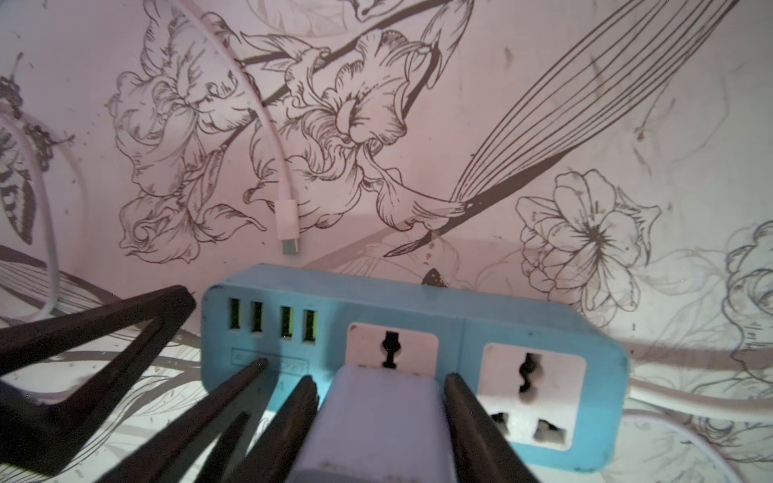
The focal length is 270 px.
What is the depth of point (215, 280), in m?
0.142
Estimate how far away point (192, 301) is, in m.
0.136
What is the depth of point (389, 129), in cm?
12.3
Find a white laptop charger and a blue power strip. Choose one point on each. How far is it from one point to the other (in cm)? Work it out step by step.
White laptop charger: pixel (377, 431), depth ≈ 7.4 cm
Blue power strip: pixel (418, 301), depth ≈ 10.8 cm
Offset across the image ≈ 3.0 cm
Depth offset = 10.8 − 7.4 = 3.4 cm
Distance = √(offset across the image² + depth offset²) = √(3.0² + 3.4²) = 4.5 cm
